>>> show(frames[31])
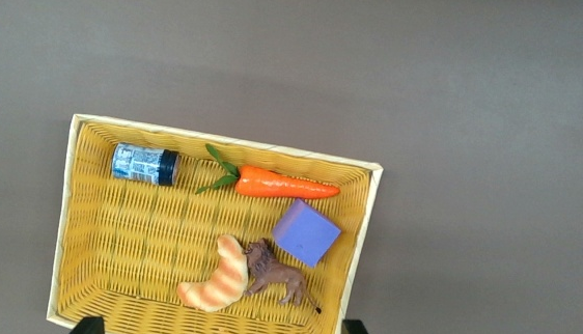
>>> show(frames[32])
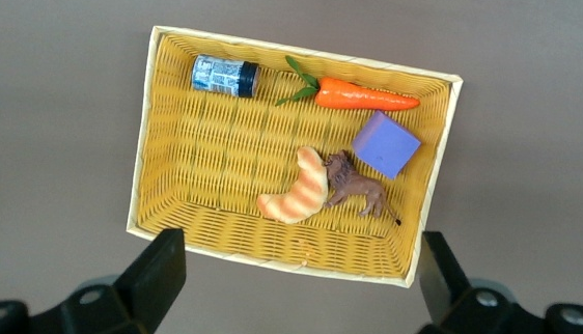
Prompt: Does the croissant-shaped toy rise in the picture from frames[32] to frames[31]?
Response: no

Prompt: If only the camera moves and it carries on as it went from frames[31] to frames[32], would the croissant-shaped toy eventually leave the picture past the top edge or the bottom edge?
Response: the top edge

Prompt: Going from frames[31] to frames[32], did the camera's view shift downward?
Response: yes

